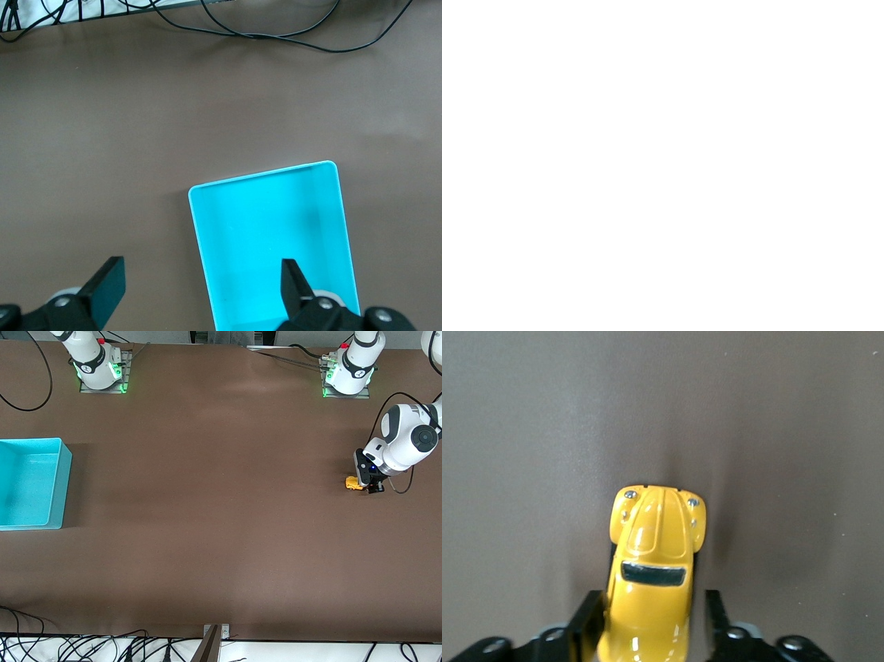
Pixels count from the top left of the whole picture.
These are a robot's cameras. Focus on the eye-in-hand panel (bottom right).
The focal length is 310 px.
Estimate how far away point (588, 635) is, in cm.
13.7
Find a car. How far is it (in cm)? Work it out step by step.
Position in the image: (652, 577)
Endpoints: (609, 578), (692, 586)
Apparent size = √((692 − 609)² + (586 − 578)²) = 83 px
True size ≈ 3.9 cm
Distance from the camera = focal length × true size ÷ apparent size = 310 × 3.9 ÷ 83 = 14.6 cm
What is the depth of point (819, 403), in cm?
16.9
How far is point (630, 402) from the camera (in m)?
0.163
